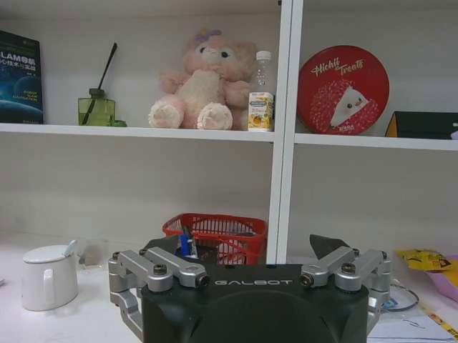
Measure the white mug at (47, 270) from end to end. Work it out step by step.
Physical size ≈ 11.4 cm
Endpoints: (46, 247), (50, 309)
Size in pixels = √((50 - 46)² + (309 - 247)²) = 62 px
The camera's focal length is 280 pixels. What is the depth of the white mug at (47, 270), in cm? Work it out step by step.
Depth = focal length × physical size / size in pixels = 280 × 11.4 / 62 = 51.5 cm
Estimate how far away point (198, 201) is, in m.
0.816
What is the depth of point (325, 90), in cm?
66.2
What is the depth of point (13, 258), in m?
0.720
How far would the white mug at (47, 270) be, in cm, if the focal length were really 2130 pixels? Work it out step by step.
Depth = focal length × physical size / size in pixels = 2130 × 11.4 / 62 = 391.6 cm
